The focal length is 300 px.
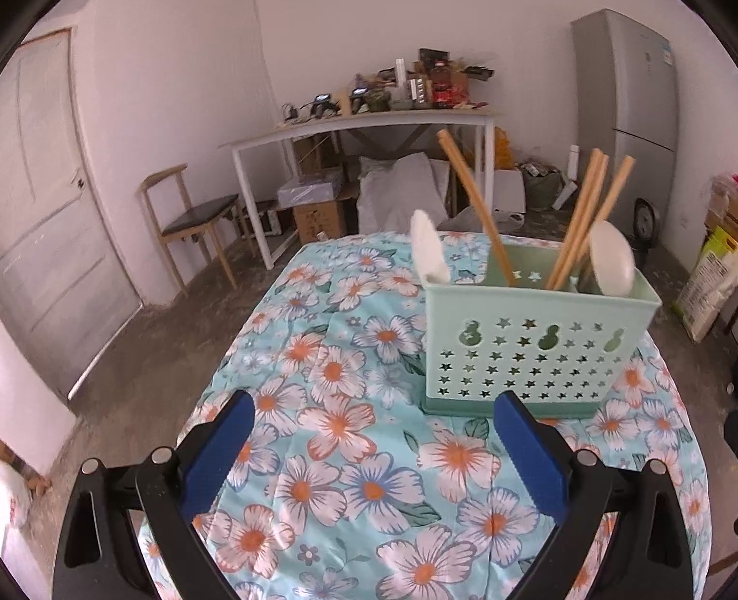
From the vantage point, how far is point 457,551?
0.149 m

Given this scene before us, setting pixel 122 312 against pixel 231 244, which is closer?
pixel 122 312

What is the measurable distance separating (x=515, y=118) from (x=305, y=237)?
1760 mm

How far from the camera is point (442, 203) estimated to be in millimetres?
1608

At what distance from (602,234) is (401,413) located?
0.221m

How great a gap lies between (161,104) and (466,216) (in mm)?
1864

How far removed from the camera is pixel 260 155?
2.042 meters

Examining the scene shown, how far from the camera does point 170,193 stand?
138.0cm

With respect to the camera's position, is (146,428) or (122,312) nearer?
(146,428)

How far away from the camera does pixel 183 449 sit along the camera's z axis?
0.213 ft

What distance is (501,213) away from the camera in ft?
5.179

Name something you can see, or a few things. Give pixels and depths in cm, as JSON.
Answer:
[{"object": "floral tablecloth", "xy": [351, 452], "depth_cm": 22.9}, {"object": "wooden chair", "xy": [192, 221], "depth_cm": 128.7}, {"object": "mint green utensil basket", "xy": [533, 346], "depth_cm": 18.8}, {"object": "white cluttered side table", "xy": [370, 121], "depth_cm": 98.8}]

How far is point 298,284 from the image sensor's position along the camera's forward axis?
45.3cm

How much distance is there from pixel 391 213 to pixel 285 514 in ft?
5.163

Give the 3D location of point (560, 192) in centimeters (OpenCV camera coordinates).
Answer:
(142.1, -82.3, 177.0)

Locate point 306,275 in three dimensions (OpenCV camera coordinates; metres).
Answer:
(-0.100, -0.040, 0.473)

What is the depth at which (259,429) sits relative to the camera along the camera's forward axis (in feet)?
0.819

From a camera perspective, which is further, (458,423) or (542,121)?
(542,121)
